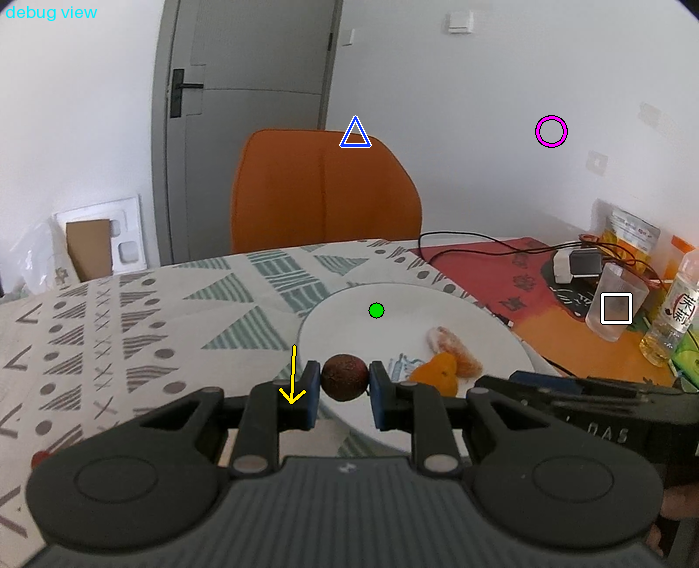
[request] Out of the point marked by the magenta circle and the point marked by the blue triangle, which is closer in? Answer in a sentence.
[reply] That's the point marked by the magenta circle.
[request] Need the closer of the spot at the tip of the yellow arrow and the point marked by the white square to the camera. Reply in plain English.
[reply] Should be the spot at the tip of the yellow arrow.
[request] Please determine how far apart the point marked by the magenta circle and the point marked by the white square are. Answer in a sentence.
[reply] It comes to 0.539 meters.
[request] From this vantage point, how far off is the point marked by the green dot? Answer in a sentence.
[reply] The camera is 0.324 meters from the point marked by the green dot.
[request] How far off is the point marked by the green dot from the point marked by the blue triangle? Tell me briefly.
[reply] Approximately 1.294 meters.
